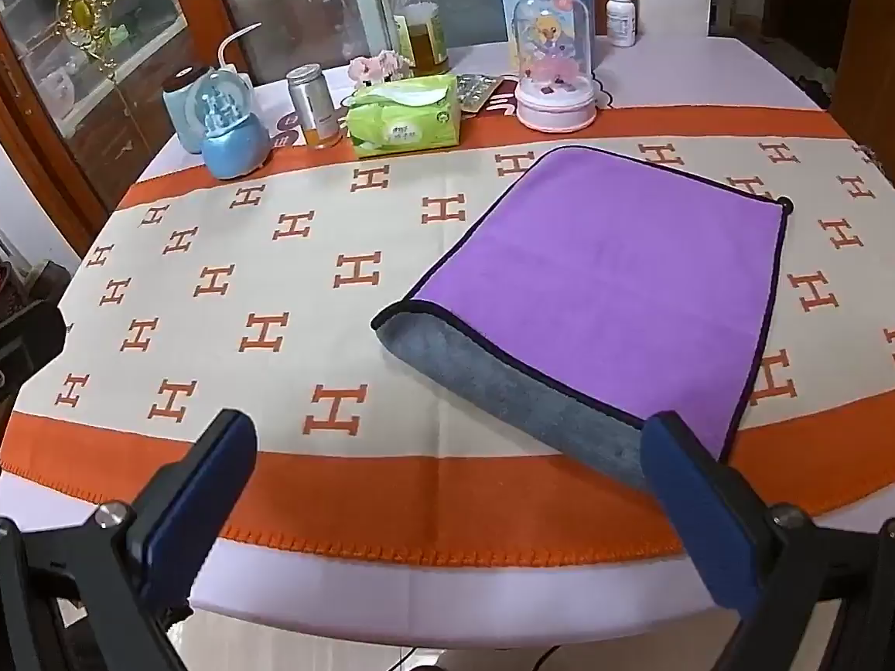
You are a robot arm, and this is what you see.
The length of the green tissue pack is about 0.140 m.
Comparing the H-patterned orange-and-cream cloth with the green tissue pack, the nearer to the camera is the H-patterned orange-and-cream cloth.
